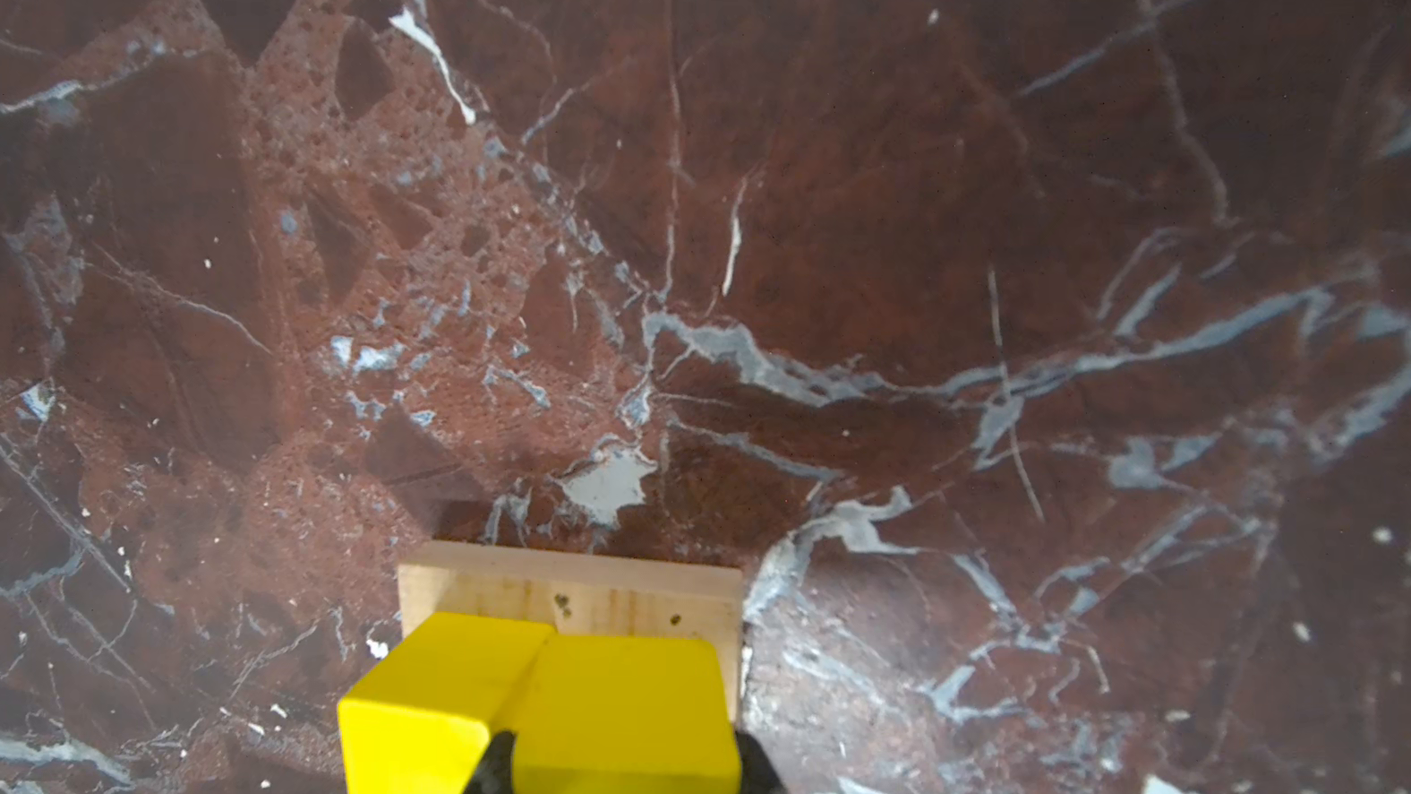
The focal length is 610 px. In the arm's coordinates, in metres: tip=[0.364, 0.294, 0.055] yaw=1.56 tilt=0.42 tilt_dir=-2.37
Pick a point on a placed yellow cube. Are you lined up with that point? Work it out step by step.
Placed yellow cube: at (622, 755)
Going straight down, the gripper lands at: (609, 761)
Gap right in the picture ≈ 0.005 m
Gap up in the picture ≈ 0.011 m
Picture right, in the arm's axes = (cos(yaw), sin(yaw)) = (cos(1.56), sin(1.56)) = (0.011, 1.000)
Picture up, in the arm's axes = (-sin(yaw), cos(yaw)) = (-1.000, 0.011)
Move = gap right * picture right + gap up * picture up = 0.005 * (0.011, 1.000) + 0.011 * (-1.000, 0.011) = (-0.011, 0.005) m
Target = tip + move = (0.364, 0.294) + (-0.011, 0.005) = (0.353, 0.299) m
Length of the move = sqrt((-0.011)^2 + 0.005^2) = 0.012 m
Lined up (within 0.02 m)? 0.012 < 0.02, so yes
